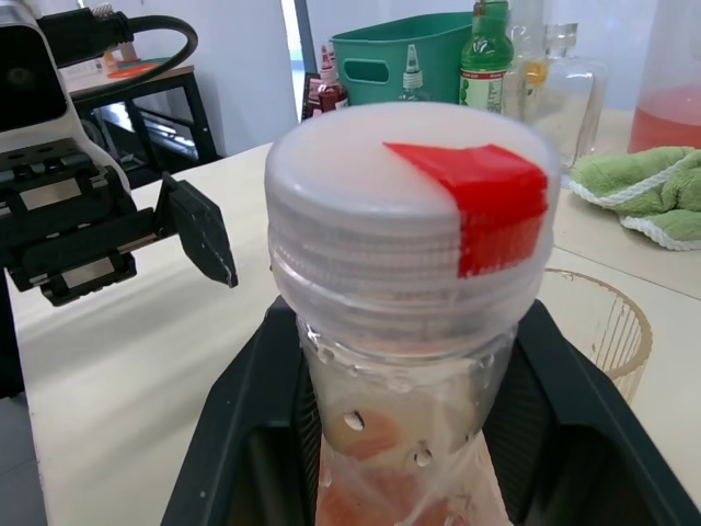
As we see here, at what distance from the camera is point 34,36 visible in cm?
14.4

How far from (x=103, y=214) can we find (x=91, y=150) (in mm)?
29

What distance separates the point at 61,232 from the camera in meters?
0.160

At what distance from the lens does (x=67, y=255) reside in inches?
6.39

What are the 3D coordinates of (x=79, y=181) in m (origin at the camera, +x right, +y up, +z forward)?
(-0.100, 0.029, 0.157)

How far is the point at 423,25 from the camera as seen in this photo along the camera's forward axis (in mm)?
703

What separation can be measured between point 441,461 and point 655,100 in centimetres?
47.4

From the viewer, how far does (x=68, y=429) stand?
10.23 inches

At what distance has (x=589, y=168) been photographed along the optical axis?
40.9 centimetres

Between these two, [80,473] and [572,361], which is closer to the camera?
[572,361]

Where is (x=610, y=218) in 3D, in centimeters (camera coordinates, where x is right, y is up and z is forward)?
(24.0, 3.8, 39.5)

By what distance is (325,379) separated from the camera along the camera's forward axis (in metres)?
0.064

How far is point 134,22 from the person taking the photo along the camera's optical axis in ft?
0.594

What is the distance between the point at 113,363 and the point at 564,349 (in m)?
0.320

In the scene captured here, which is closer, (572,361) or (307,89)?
(572,361)

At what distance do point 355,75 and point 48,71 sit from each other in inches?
18.32

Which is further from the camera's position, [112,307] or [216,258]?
[112,307]

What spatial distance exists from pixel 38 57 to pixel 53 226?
5.9 centimetres

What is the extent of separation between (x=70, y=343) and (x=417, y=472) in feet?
1.131

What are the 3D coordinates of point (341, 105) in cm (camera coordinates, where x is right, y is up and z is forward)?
(-1.4, 20.5, 57.4)

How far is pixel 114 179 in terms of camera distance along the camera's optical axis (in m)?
0.166

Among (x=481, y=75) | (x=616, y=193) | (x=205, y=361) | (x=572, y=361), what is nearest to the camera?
(x=572, y=361)

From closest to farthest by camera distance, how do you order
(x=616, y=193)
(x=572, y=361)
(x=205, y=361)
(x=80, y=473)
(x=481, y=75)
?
(x=572, y=361) < (x=80, y=473) < (x=205, y=361) < (x=616, y=193) < (x=481, y=75)
